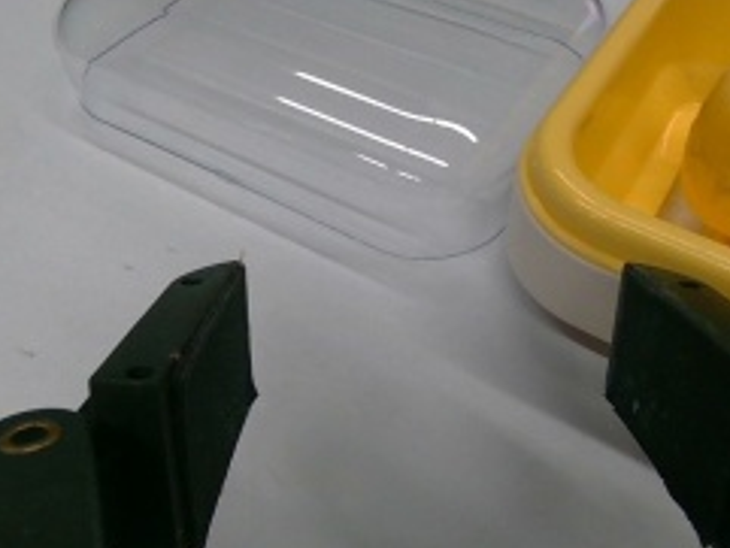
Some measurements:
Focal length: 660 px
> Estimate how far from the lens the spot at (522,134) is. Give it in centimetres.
Measured from the camera, the spot at (522,134) is 17.0 cm away.
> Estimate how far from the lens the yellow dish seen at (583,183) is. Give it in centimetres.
Measured from the camera, the yellow dish seen at (583,183) is 11.0 cm away.
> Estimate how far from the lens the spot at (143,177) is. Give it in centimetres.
Measured from the camera, the spot at (143,177) is 16.6 cm away.
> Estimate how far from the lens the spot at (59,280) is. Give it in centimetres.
Measured from the camera, the spot at (59,280) is 14.8 cm away.
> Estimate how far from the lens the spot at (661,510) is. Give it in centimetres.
Measured from the camera, the spot at (661,510) is 11.2 cm away.
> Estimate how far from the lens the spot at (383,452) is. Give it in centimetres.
Measured from the camera, the spot at (383,452) is 12.1 cm away.
